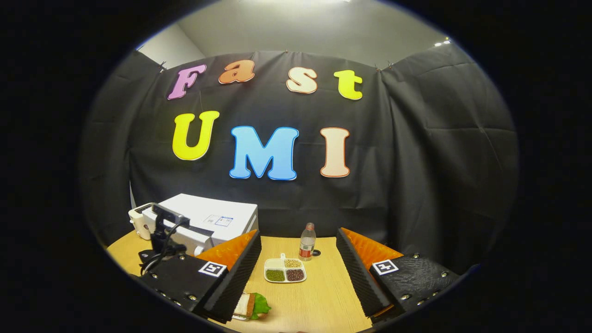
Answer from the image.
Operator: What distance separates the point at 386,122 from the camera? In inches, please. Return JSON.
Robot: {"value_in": 29.6}
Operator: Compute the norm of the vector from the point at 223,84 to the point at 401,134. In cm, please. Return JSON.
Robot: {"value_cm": 111.3}
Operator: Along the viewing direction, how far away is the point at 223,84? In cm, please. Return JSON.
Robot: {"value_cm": 67.9}
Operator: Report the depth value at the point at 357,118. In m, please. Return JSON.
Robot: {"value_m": 0.794}
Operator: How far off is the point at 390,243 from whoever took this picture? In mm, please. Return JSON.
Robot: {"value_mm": 672}
